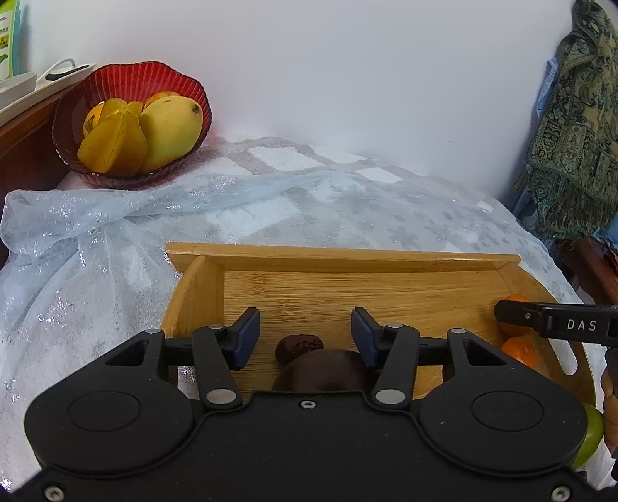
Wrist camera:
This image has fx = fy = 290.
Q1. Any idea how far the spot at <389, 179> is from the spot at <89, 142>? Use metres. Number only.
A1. 0.435

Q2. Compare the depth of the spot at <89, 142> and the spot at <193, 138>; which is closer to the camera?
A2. spot at <89, 142>

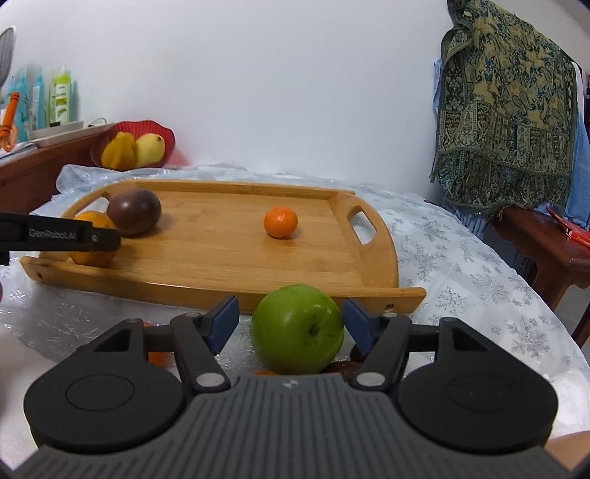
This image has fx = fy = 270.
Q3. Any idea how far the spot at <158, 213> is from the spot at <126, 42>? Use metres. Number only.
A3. 0.708

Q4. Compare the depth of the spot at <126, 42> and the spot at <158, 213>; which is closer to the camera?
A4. spot at <158, 213>

